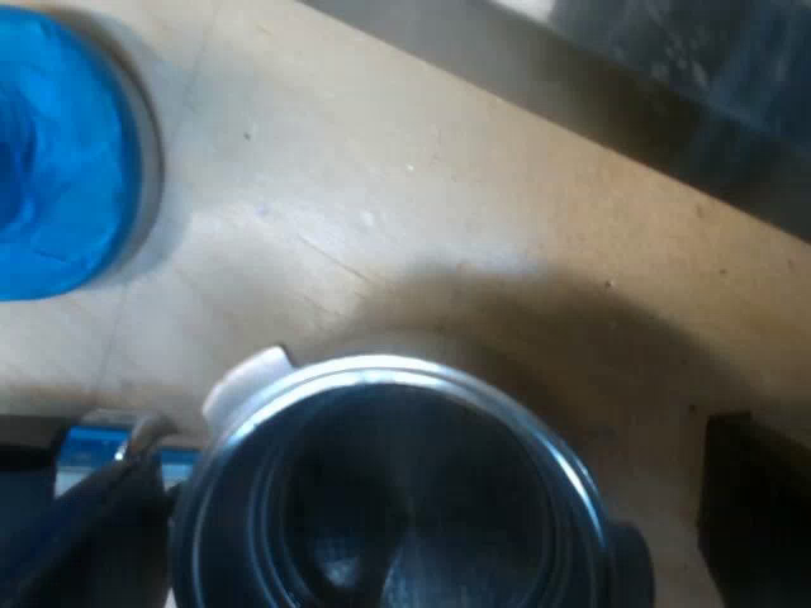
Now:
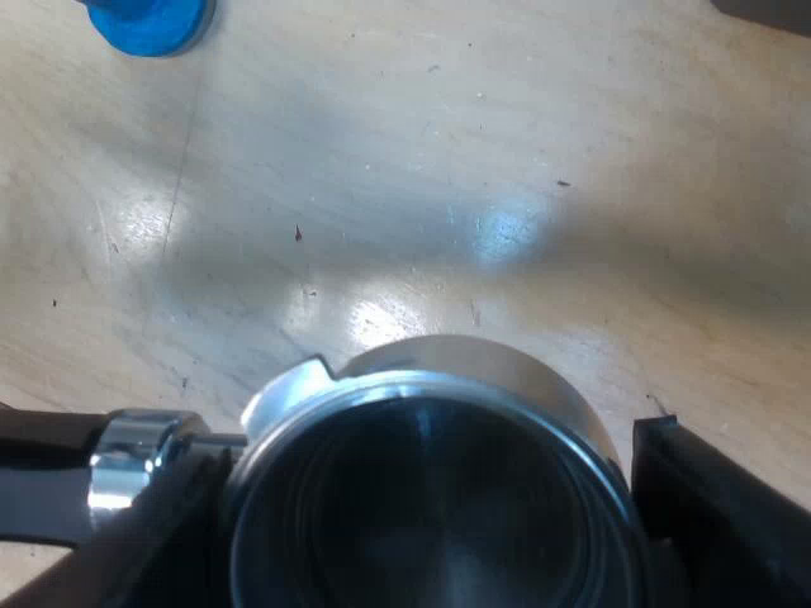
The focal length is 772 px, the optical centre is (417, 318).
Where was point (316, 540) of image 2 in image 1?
moved
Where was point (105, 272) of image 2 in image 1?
out of view
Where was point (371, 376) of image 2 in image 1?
moved
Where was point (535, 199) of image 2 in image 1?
out of view
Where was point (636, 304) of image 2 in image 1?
out of view
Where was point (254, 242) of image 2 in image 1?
out of view
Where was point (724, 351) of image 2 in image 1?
out of view
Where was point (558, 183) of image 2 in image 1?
out of view
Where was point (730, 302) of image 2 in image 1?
out of view
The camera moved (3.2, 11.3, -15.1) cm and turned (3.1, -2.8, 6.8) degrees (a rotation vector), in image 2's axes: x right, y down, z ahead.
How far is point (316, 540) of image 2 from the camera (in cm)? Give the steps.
Same point in image 1: it moved, so can't triangulate
Depth ≈ 12.5 cm
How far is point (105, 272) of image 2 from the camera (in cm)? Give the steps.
Same point in image 1: out of view, so can't triangulate
Depth ≈ 32.6 cm
